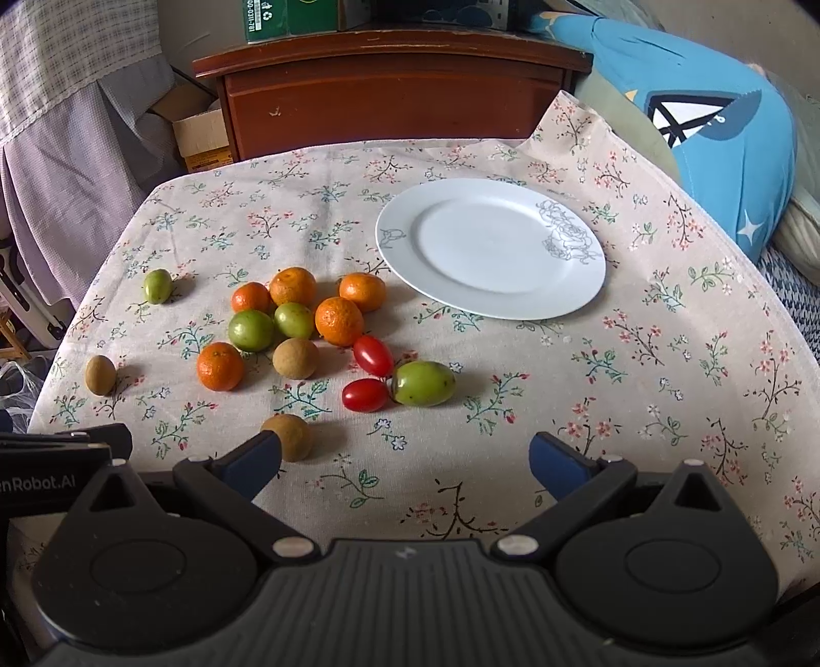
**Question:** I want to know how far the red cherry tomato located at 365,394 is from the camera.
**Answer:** about 218 mm

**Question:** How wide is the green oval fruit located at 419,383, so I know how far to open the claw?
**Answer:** about 36 mm

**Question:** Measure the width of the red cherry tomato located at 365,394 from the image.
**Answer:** about 27 mm

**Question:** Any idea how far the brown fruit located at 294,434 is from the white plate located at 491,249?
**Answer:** about 227 mm

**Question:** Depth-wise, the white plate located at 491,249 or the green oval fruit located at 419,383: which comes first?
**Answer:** the green oval fruit

